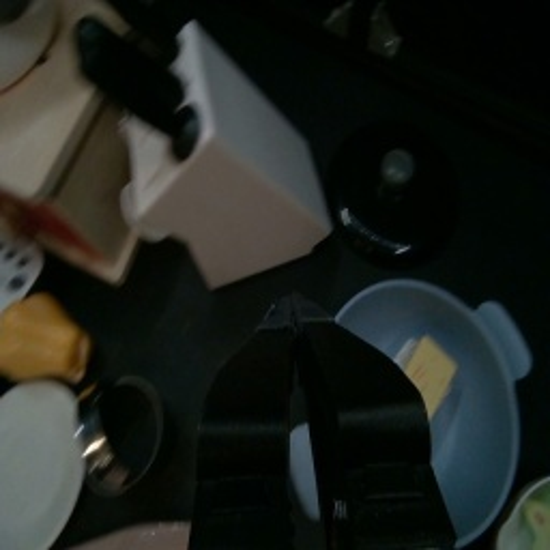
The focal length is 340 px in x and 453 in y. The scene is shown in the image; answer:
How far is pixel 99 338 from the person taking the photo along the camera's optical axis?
0.931 feet

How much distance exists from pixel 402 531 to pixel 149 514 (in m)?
0.228

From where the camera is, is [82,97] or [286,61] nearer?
[82,97]

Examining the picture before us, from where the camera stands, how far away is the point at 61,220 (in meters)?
0.238

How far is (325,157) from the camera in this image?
1.048 ft

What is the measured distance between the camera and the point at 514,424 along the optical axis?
0.197 m

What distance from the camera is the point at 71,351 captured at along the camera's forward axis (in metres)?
0.254

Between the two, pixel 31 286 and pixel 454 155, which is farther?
pixel 454 155

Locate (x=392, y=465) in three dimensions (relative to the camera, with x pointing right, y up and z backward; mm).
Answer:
(25, -29, -72)

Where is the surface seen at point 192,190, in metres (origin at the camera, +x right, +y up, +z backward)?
(-0.047, 0.039, -0.189)

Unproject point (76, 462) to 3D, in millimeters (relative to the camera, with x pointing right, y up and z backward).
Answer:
(-150, -102, -252)

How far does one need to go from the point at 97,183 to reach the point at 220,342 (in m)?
0.130

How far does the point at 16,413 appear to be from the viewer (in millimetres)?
264

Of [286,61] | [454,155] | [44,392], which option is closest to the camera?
[44,392]

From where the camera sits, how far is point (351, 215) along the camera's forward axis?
28.8cm

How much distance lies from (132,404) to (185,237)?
0.356 feet

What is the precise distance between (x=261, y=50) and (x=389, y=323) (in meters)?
0.268

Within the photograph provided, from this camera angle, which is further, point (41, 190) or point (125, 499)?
point (125, 499)

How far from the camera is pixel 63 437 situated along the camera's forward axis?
259 millimetres

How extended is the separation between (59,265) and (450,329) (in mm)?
330

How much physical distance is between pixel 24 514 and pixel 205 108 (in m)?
0.254

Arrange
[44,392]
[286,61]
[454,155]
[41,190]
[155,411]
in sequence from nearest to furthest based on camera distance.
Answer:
[41,190]
[155,411]
[44,392]
[454,155]
[286,61]

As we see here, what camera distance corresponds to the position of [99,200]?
25.9 cm
